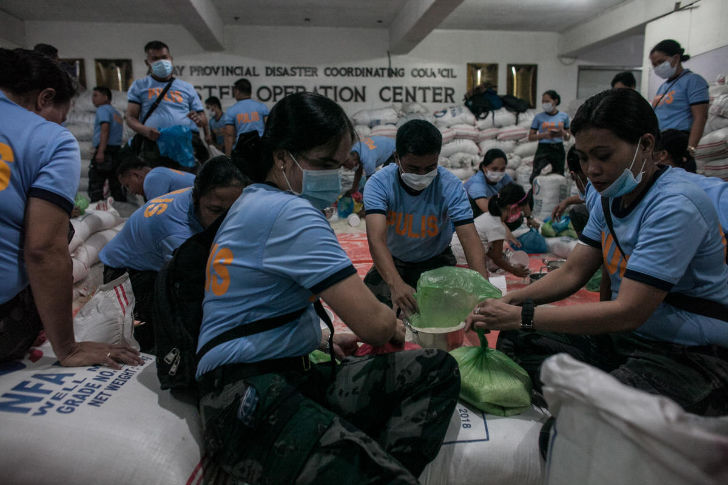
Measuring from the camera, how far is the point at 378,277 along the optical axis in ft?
7.90

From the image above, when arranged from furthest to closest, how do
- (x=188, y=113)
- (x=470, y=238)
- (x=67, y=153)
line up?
(x=188, y=113)
(x=470, y=238)
(x=67, y=153)

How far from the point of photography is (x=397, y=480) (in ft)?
3.18

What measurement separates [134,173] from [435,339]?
2521 mm

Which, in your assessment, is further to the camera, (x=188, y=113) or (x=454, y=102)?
(x=454, y=102)

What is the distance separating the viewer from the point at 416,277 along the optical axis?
2.39 m

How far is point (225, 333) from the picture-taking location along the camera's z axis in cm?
112

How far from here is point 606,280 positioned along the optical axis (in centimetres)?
174

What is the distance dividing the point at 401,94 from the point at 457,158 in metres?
1.99

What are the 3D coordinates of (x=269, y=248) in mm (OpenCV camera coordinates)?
(-215, 13, 1069)

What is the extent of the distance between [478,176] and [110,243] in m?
3.17

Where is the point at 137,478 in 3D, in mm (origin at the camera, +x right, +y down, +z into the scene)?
(-522, 543, 1079)

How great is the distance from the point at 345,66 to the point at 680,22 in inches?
198

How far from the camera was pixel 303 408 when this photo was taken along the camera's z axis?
41.9 inches

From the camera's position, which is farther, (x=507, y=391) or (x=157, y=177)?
(x=157, y=177)

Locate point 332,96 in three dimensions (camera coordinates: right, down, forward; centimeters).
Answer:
(-57, -268, 859)

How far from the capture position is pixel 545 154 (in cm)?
620

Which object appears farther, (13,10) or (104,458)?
(13,10)

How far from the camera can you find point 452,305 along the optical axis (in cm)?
169

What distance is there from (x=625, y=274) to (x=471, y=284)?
20.2 inches

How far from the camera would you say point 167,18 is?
7672mm

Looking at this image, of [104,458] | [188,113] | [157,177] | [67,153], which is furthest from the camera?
[188,113]

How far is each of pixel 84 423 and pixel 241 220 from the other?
622 millimetres
